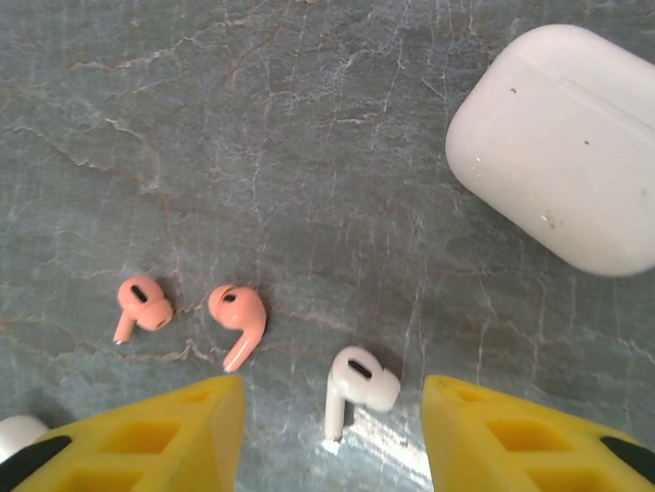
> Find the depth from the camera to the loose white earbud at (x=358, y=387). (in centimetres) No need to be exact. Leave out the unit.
12
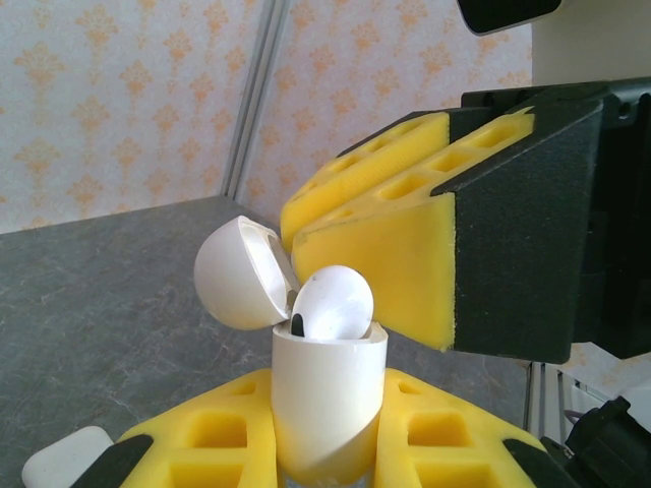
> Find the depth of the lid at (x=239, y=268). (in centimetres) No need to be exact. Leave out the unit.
6
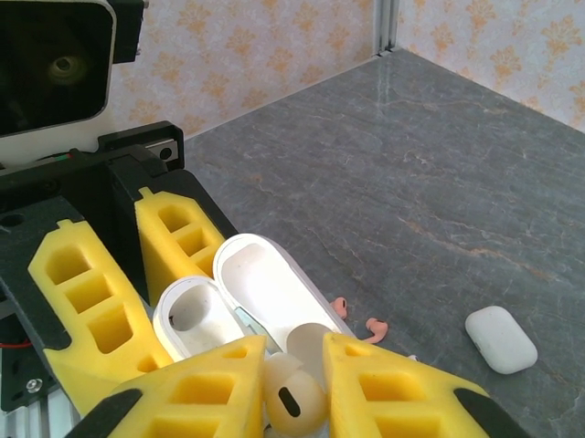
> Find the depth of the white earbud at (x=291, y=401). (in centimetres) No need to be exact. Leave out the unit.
8
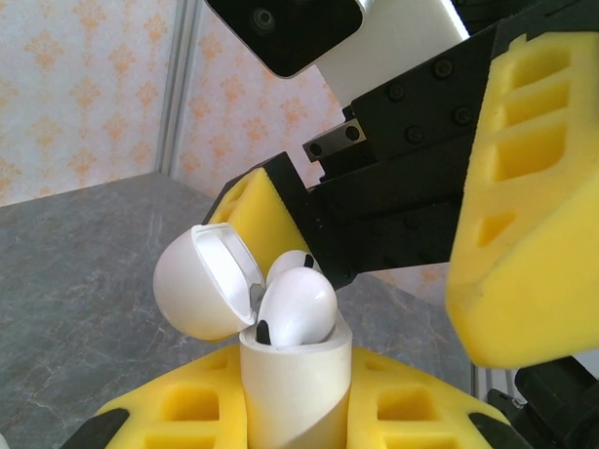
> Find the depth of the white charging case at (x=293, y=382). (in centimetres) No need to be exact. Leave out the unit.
6
